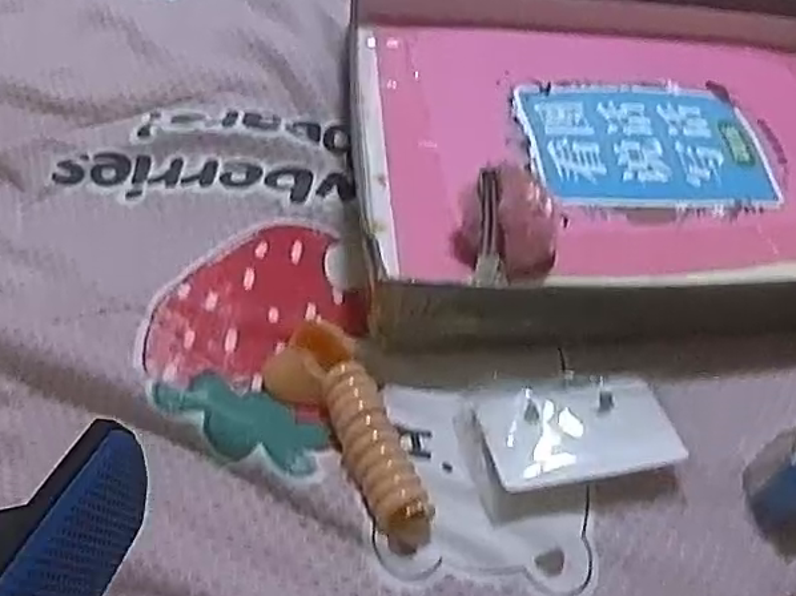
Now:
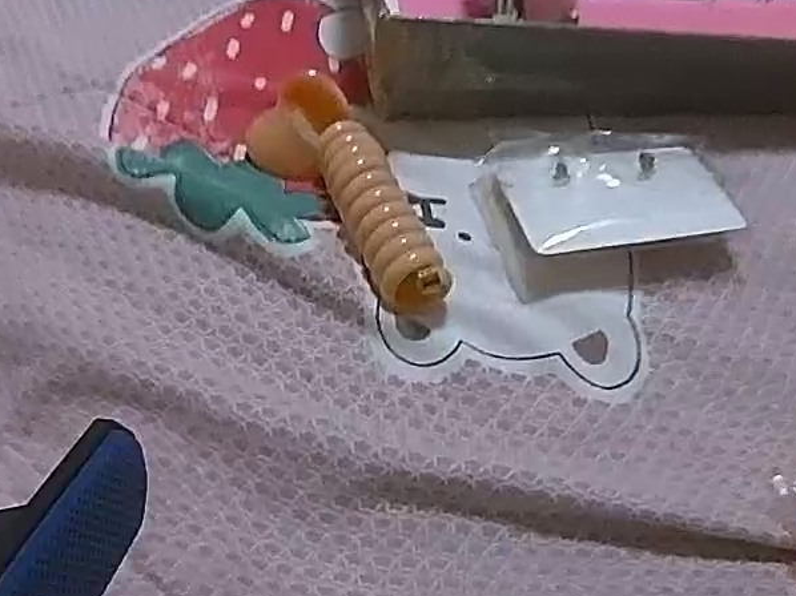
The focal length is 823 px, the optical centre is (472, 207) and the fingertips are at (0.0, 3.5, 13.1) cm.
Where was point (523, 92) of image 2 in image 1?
[502, 332]
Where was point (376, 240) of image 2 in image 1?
[373, 476]
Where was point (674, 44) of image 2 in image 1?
[639, 293]
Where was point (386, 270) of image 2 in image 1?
[381, 502]
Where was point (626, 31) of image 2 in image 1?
[596, 285]
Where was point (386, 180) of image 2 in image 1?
[382, 422]
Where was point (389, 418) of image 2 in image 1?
out of view
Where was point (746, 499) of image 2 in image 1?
out of view
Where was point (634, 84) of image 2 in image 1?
[601, 324]
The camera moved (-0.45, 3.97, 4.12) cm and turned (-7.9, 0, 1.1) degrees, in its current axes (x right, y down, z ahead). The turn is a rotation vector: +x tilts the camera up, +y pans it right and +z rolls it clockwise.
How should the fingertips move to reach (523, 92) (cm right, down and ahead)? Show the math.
In image 1: (502, 332)
Lens distortion: small
With the camera's turn undone = (502, 332) rotated by (7.9, 0, -1.1) degrees = (503, 217)
Disparity in y = 217 - 92 = 125 px
Pixels from centre = 217 - 207 = 10 px
Depth = (focal length × move down - pixels from centre × move ahead) / disparity = (823 × 3.97 - 10 × 4.12) / 125 = (3267.31 - 41.2) / 125 = 3226.11 / 125 = 25.8 cm
Right of the camera = (x - centre x) × depth / focal length = (523 - 472) × 25.8 / 823 = 1.6 cm
Down from the camera = (y - centre y) × depth / focal length = (92 - 207) × 25.8 / 823 = -3.6 cm
From the fingertips = (right, down, depth) - fingertips = (1.6, -3.6, 25.8) - (0.0, 3.5, 13.1) = (1.6, -7.1, 12.7) cm
Is that point where the fingertips would close? no
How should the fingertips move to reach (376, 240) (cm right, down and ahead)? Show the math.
In image 1: (373, 476)
Lens distortion: too large to triangulate
Depth by eye ≈ 20.2 cm
Right of the camera = (x - centre x) × depth / focal length = (376 - 472) × 20.2 / 823 = -2.4 cm
Down from the camera = (y - centre y) × depth / focal length = (240 - 207) × 20.2 / 823 = 0.8 cm
From the fingertips = (right, down, depth) - fingertips = (-2.4, 0.8, 20.2) - (0.0, 3.5, 13.1) = (-2.4, -2.7, 7.1) cm
Is that point where the fingertips would close? no
